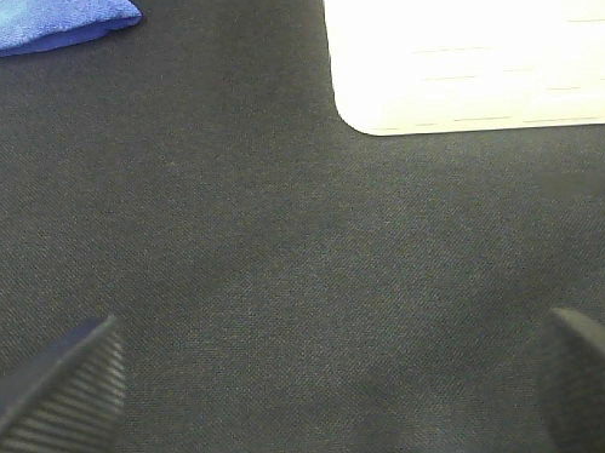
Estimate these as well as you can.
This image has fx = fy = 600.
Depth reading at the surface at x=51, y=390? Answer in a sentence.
By my estimate, the surface at x=51, y=390 is 8.9 centimetres from the camera.
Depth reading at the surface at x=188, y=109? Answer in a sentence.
By my estimate, the surface at x=188, y=109 is 44.3 centimetres from the camera.
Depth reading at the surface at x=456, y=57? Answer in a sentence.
By my estimate, the surface at x=456, y=57 is 34.4 centimetres from the camera.
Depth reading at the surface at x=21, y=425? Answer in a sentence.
By my estimate, the surface at x=21, y=425 is 8.2 centimetres from the camera.
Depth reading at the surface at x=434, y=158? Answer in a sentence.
By my estimate, the surface at x=434, y=158 is 40.5 centimetres from the camera.
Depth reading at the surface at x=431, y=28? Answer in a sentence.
By my estimate, the surface at x=431, y=28 is 32.3 centimetres from the camera.
